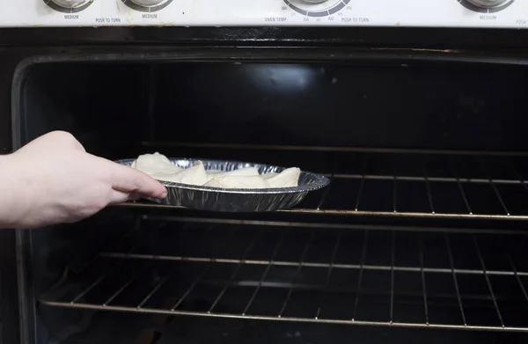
Prompt: If you measured the longest edge of the pale dough at pixel (213, 177) and of the aluminum foil pan, which would be greater?
Response: aluminum foil pan

Prompt: depth from camera for the aluminum foil pan
Report lengths in centimetres. Number only.
Response: 102.2

